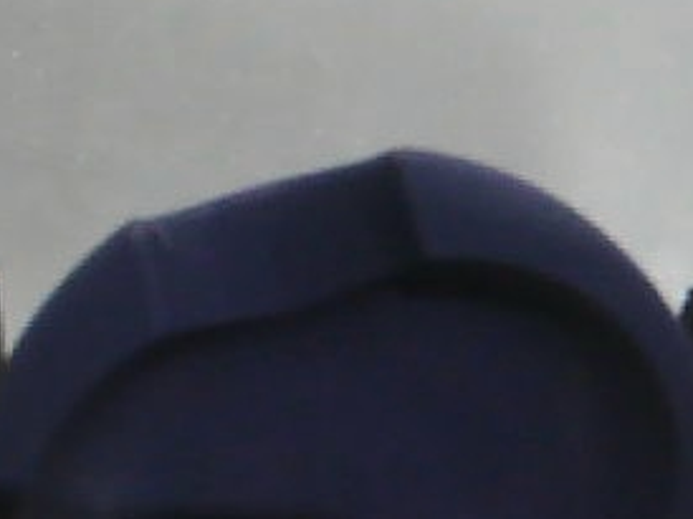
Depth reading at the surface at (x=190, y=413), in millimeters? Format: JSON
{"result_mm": 106}
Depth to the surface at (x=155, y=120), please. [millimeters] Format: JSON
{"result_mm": 153}
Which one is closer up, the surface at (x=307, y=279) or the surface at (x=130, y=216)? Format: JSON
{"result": "surface at (x=307, y=279)"}
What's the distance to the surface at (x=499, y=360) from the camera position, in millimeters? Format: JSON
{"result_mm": 108}
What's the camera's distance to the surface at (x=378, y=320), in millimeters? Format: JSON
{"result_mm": 106}
